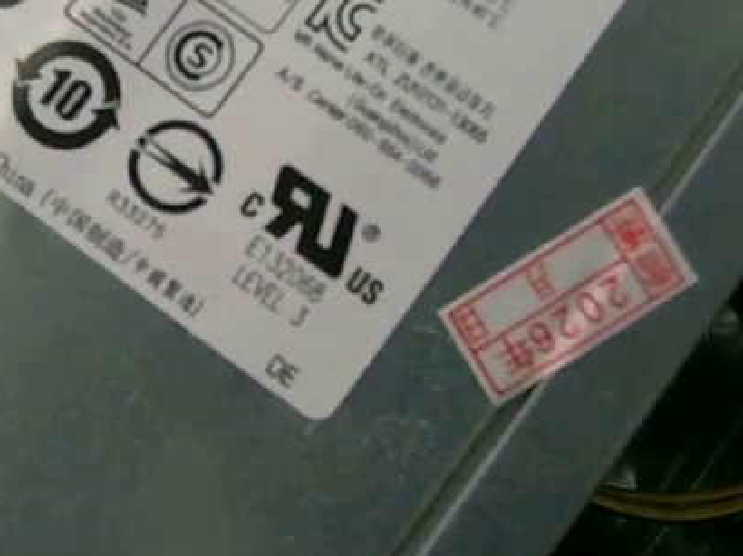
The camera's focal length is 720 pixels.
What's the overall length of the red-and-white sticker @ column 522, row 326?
1.5 centimetres
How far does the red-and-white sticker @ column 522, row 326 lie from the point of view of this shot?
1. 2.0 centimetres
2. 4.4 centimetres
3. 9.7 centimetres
2. 4.4 centimetres
